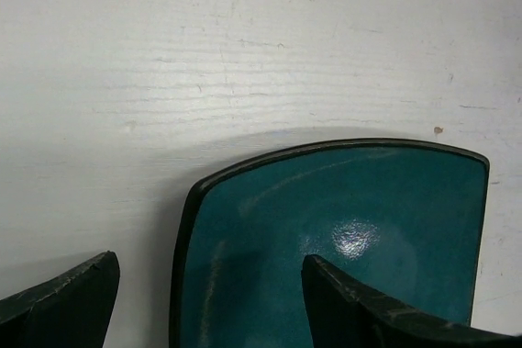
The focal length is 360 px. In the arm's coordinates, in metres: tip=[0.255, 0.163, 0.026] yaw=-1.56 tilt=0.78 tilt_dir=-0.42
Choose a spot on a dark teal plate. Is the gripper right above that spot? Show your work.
Dark teal plate: at (390, 208)
Where the gripper would land: (208, 262)
Gap right in the image: about 0.093 m
Gap up in the image: about 0.017 m
Image right, in the arm's axes = (cos(yaw), sin(yaw)) = (cos(-1.56), sin(-1.56)) = (0.011, -1.000)
Image up, in the arm's axes = (-sin(yaw), cos(yaw)) = (1.000, 0.011)
Move = gap right * image right + gap up * image up = 0.093 * (0.011, -1.000) + 0.017 * (1.000, 0.011) = (0.018, -0.093) m
Target = tip + move = (0.255, 0.163) + (0.018, -0.093) = (0.273, 0.070) m
Length of the move = sqrt(0.018^2 + (-0.093)^2) = 0.095 m
Lined up (within 0.02 m)? 0.095 >= 0.02, so no
